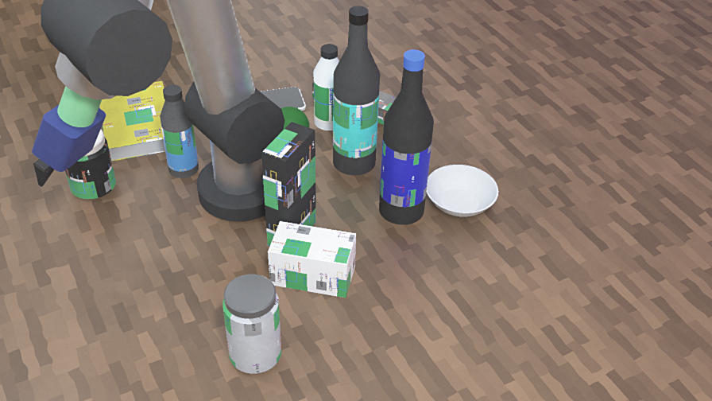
Q: Point (260, 325) and the bottle at (406, 147): which one is nearer to the camera? Use a full sentence.
A: In this photo, of point (260, 325) and the bottle at (406, 147), the one closer to the camera is point (260, 325).
Q: The jar at (252, 323) and point (479, 291): which one is nearer to the camera? Use a full sentence.
A: In this photo, of the jar at (252, 323) and point (479, 291), the one closer to the camera is the jar at (252, 323).
Q: The book at (134, 123) and point (299, 218): which one is nearer to the camera? Use a full sentence.
A: In this photo, of the book at (134, 123) and point (299, 218), the one closer to the camera is point (299, 218).
Q: Point (318, 149) and point (413, 116): which one is nearer to the camera? Use a full sentence.
A: In this photo, of point (318, 149) and point (413, 116), the one closer to the camera is point (413, 116).
Q: Is point (368, 122) out past 90 centimeters from the camera?
A: yes
Q: Find out if the bowl at (462, 190) is farther than 280 centimeters from the camera
A: no
